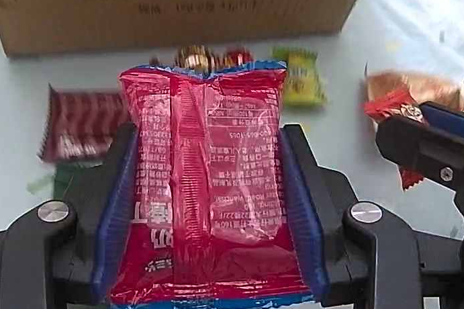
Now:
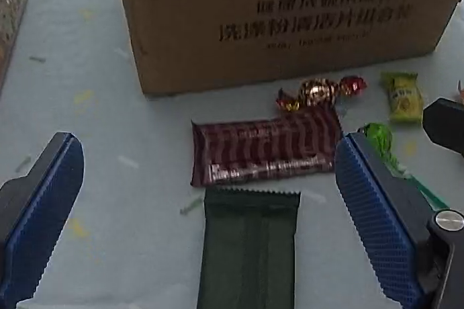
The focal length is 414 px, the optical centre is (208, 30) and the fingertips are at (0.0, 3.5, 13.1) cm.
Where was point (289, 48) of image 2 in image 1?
[164, 12]
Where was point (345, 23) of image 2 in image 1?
out of view
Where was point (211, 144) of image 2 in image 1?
[68, 113]
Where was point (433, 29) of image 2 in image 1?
[337, 6]
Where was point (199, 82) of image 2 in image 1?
[61, 44]
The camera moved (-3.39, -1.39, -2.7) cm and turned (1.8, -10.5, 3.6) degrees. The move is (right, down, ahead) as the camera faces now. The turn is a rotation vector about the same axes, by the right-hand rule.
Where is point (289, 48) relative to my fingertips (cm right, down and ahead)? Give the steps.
In image 1: (164, 12)
Lens distortion: small
With the camera's turn undone = (164, 12) rotated by (-1.8, 10.5, -3.6) degrees = (239, 25)
Shift in x = 239 - 289 = -50 px
Pixels from centre = 239 - 208 = 31 px
Depth = (focal length * move right - pixels from centre * move ahead) / shift = (414 * (-3.39) - 31 * (-2.7)) / (-50) = (-1403.46 - (-83.7)) / (-50) = -1319.76 / (-50) = 26.4 cm
Right of the camera = (x - centre x) * depth / focal length = (289 - 208) * 26.4 / 414 = 5.2 cm
Down from the camera = (y - centre y) * depth / focal length = (48 - 30) * 26.4 / 414 = 1.1 cm
From the fingertips = (right, down, depth) - fingertips = (5.2, 1.1, 26.4) - (0.0, 3.5, 13.1) = (5.2, -2.4, 13.3) cm
Is that point where the fingertips would close? no
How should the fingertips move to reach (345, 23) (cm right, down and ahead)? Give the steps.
In image 1: out of view, so can't triangulate
Estimated depth ≈ 25.0 cm
Right of the camera ≈ 8.6 cm
Down from the camera ≈ -0.5 cm
From the fingertips = (right, down, depth) - fingertips = (8.6, -0.5, 25.0) - (0.0, 3.5, 13.1) = (8.6, -4.0, 11.9) cm
Is that point where the fingertips would close? no
